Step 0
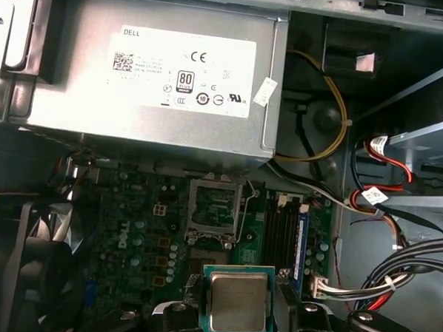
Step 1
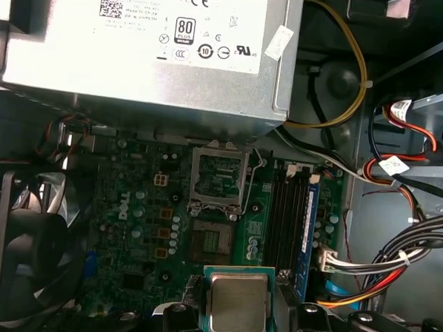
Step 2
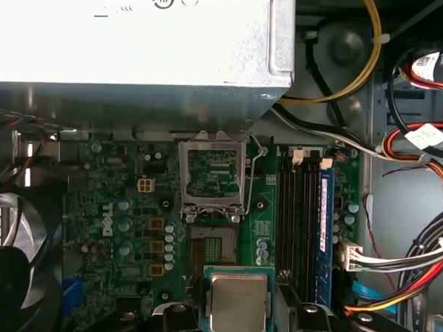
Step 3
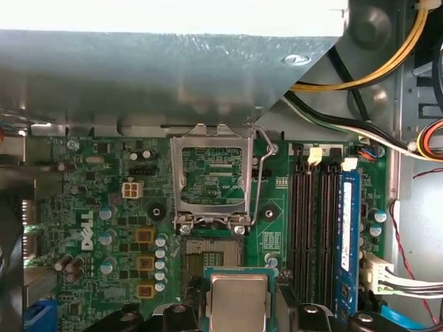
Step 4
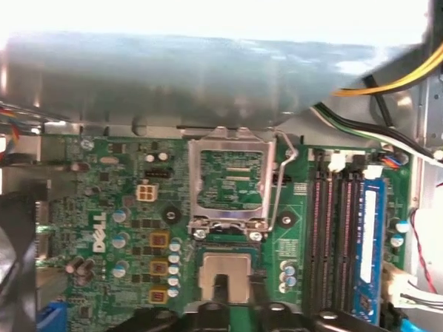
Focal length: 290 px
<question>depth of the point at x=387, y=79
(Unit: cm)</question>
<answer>The camera is 20.0 cm from the point at x=387, y=79.</answer>
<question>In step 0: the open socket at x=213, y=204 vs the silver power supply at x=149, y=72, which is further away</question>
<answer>The open socket is deeper.</answer>
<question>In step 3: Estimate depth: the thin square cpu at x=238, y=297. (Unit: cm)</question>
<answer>Its depth is about 14.9 cm.</answer>
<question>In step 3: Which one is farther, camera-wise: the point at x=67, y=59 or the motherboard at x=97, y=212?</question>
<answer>The motherboard at x=97, y=212 lies farther out.</answer>
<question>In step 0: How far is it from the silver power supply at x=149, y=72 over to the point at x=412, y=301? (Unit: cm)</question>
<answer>I'd say 34.5 cm.</answer>
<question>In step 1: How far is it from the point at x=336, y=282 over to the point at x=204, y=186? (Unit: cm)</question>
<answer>The distance is about 15.8 cm.</answer>
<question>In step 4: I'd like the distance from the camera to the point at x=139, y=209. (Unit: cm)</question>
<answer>Depth: 19.0 cm.</answer>
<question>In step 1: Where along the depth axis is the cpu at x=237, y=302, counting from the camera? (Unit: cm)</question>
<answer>The camera is 14.7 cm from the cpu at x=237, y=302.</answer>
